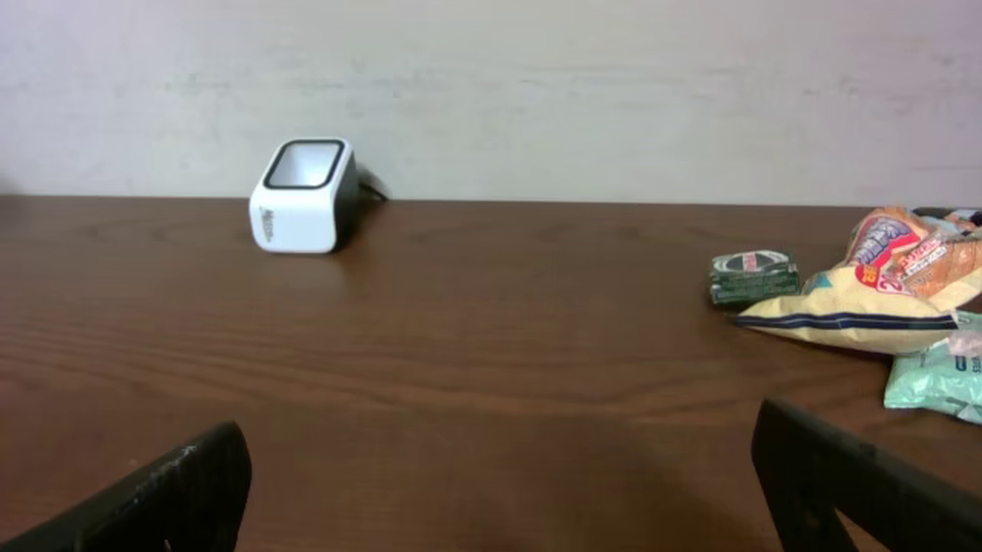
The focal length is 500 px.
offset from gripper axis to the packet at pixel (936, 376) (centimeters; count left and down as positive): [-28.0, 11.5]
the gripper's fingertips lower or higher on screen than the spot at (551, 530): higher
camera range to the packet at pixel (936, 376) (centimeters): 30.8
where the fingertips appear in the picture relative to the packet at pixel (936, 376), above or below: below
